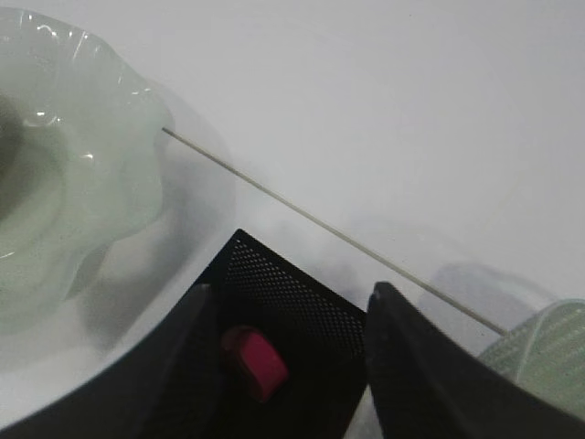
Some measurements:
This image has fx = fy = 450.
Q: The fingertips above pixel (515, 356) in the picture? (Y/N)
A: Y.
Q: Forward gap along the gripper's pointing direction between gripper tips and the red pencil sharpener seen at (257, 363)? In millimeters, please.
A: 65 millimeters or so.
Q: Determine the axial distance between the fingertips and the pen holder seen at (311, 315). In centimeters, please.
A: Around 5 centimeters forward.
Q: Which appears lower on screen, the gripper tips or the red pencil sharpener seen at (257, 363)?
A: The red pencil sharpener seen at (257, 363) is lower in the frame.
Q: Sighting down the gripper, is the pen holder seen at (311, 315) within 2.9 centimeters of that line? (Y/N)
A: N
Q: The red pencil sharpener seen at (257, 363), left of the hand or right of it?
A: Left for the red pencil sharpener seen at (257, 363).
